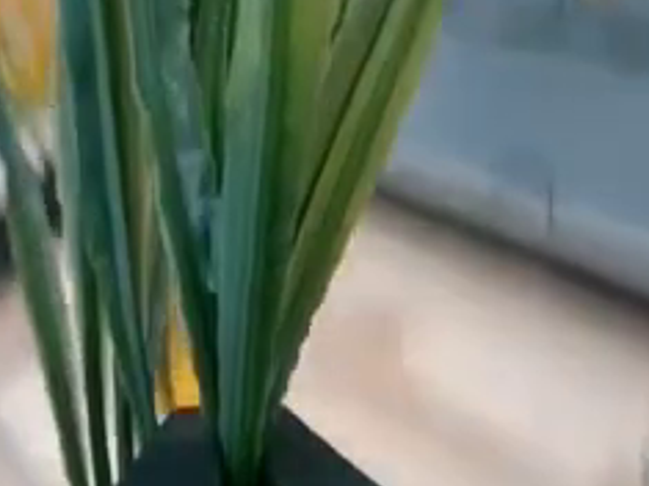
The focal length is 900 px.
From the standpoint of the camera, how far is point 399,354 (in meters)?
0.526

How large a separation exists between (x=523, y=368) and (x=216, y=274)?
1.387 ft

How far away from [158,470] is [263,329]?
0.021 m

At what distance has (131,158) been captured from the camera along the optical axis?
107 mm

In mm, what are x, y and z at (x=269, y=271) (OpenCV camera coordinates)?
(-6, 3, 97)

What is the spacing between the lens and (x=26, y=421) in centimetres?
55.1

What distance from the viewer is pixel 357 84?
0.335 feet

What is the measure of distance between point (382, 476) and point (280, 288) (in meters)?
0.386

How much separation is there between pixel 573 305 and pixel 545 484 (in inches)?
4.67

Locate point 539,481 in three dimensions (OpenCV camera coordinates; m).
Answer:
(0.099, 0.114, 0.445)

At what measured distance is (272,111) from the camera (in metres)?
0.096

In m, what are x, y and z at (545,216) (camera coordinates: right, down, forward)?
(0.127, -0.014, 0.576)

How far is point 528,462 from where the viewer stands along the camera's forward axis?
45.5cm

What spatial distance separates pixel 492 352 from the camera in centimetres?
51.3

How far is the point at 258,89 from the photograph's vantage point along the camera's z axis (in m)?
0.095

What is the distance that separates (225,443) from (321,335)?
0.463 m

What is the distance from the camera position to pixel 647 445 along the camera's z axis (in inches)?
17.66
